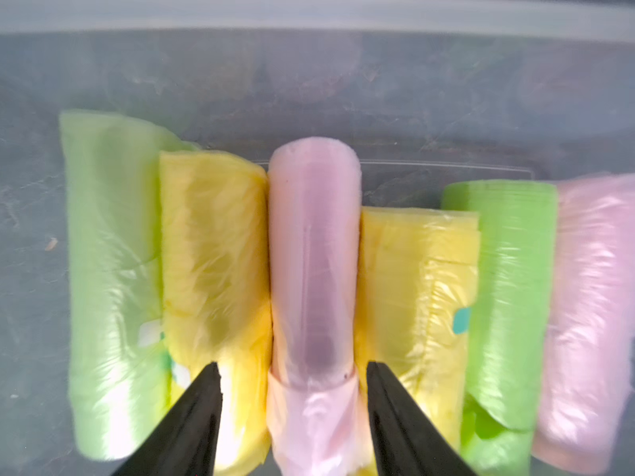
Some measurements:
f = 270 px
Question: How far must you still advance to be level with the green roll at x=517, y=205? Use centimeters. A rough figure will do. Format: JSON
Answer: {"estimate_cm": 5}

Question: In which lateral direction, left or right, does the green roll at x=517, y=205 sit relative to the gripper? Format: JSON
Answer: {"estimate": "right"}

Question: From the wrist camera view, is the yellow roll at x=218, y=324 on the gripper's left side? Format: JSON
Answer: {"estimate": true}

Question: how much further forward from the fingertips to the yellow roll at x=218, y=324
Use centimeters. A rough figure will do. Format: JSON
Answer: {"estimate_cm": 2}

